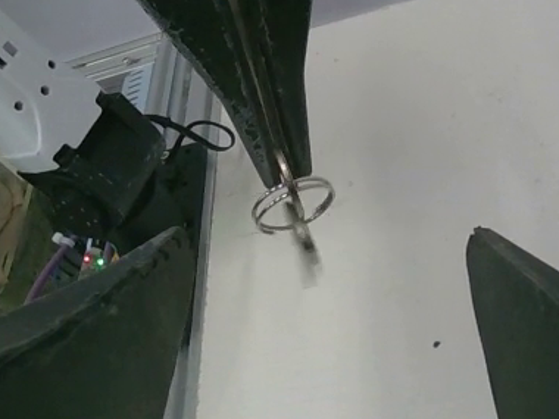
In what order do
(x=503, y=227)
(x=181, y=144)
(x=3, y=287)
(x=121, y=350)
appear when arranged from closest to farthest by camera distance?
1. (x=121, y=350)
2. (x=503, y=227)
3. (x=181, y=144)
4. (x=3, y=287)

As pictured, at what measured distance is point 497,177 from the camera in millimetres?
420

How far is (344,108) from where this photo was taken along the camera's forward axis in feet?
1.704

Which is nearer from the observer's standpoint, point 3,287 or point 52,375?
point 52,375

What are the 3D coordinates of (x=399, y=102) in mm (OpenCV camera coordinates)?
(107, -96, 499)

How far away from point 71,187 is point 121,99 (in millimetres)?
69

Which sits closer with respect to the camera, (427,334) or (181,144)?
(427,334)

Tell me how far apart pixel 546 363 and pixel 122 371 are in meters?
0.073

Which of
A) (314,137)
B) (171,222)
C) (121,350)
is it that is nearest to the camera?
(121,350)

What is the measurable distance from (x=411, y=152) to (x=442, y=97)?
0.209ft

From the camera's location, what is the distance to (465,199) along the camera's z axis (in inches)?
16.53

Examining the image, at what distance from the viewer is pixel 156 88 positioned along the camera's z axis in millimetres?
640

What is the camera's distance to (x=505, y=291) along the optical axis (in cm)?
11.6

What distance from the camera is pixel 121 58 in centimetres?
69.9

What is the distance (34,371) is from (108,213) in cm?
34.6

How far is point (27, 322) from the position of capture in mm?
90

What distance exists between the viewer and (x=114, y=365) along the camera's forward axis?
10.1cm

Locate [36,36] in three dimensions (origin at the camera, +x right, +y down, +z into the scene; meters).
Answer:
(-0.294, -0.212, 0.712)

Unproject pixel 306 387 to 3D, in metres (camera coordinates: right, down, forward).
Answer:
(0.019, 0.118, 0.387)

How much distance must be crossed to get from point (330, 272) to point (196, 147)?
0.198 metres

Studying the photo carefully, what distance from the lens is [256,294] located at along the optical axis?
442 mm

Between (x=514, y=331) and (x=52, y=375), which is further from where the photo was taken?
(x=514, y=331)

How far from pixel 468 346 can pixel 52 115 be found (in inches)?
11.85
